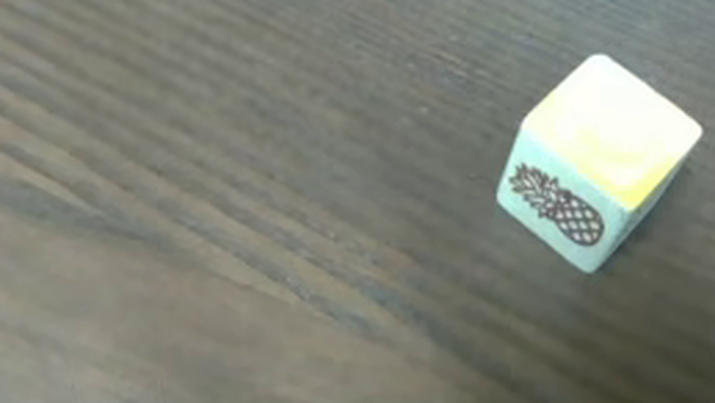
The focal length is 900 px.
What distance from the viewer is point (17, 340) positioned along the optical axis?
0.186 m

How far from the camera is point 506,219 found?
8.19 inches

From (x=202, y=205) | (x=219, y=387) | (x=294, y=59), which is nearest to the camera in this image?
(x=219, y=387)

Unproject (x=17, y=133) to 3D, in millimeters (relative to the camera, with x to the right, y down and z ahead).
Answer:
(-76, -15, 212)

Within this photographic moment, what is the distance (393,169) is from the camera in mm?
213

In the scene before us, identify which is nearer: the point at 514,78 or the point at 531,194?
the point at 531,194

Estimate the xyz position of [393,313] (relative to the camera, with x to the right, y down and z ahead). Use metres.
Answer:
(0.008, 0.025, 0.194)

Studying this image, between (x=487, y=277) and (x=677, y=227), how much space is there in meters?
0.050

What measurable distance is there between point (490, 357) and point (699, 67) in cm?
10.4

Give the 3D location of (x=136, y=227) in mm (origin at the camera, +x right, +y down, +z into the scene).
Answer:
(-48, 6, 201)

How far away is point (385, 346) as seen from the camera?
0.190 metres

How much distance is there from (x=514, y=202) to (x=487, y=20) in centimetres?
6.0

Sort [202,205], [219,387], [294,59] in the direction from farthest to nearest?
[294,59]
[202,205]
[219,387]

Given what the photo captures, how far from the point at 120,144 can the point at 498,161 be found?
88 mm

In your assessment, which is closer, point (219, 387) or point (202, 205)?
point (219, 387)

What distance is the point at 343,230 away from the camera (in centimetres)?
20.4

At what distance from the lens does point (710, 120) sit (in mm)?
227

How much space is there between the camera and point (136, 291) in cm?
19.3

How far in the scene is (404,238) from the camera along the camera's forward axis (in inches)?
8.02

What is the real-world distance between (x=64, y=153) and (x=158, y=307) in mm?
45

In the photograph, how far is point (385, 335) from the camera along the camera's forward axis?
7.52 inches

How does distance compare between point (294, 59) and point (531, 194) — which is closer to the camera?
point (531, 194)

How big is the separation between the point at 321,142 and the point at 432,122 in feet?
0.090
